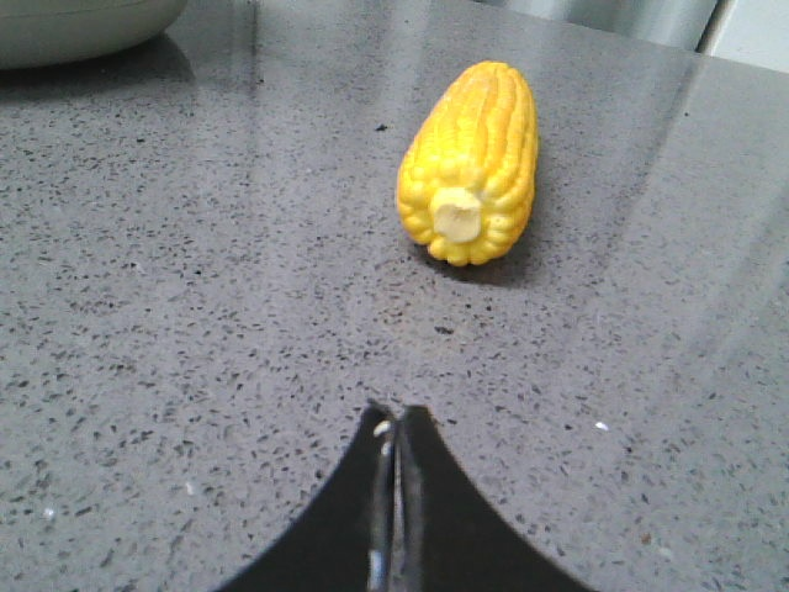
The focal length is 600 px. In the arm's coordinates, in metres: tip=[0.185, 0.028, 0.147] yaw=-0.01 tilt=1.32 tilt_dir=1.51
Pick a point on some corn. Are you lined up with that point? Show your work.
Corn: at (475, 159)
Where the gripper would land if lowered vertically: (372, 554)
Gap right in the image ≈ 0.026 m
Gap up in the image ≈ 0.119 m
Image right, in the arm's axes = (cos(yaw), sin(yaw)) = (cos(-0.01), sin(-0.01)) = (1.000, -0.010)
Image up, in the arm's axes = (-sin(yaw), cos(yaw)) = (0.010, 1.000)
Move = gap right × image right + gap up × image up = 0.026 × (1.000, -0.010) + 0.119 × (0.010, 1.000) = (0.027, 0.119) m
New position = tip + move = (0.185, 0.028) + (0.027, 0.119) = (0.212, 0.147) m
Distance to move = √(0.027² + 0.119²) = 0.122 m
Lined up (within 0.02 m)? 0.122 ≥ 0.02, so no
